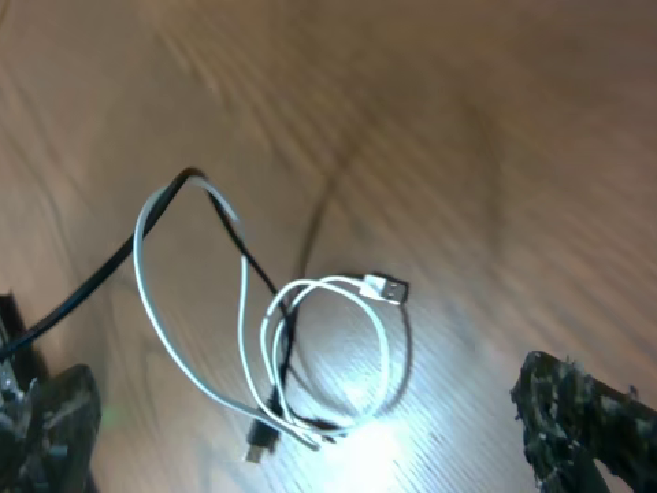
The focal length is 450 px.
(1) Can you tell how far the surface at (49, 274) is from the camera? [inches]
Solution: 19.8 inches.
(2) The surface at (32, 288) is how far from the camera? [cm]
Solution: 52.1 centimeters.
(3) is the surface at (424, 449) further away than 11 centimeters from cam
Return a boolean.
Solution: True
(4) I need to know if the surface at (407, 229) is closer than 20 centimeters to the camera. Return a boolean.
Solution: False
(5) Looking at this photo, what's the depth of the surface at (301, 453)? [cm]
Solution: 30.6 centimeters.
